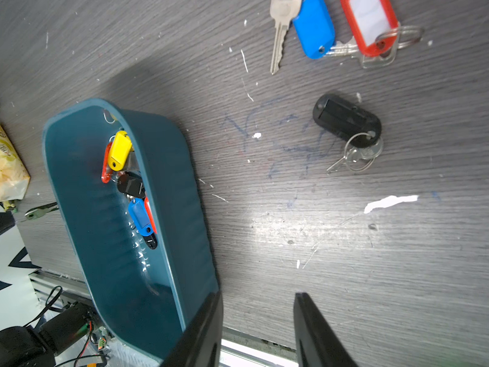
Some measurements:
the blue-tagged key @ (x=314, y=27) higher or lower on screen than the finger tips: Higher.
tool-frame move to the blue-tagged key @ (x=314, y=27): Right 3 cm, then up 11 cm, then forward 10 cm.
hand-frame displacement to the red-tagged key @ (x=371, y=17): Right 6 cm, then up 12 cm, then forward 9 cm.
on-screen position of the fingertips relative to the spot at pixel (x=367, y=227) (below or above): Below.
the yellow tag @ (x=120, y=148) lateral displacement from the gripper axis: Left 17 cm.
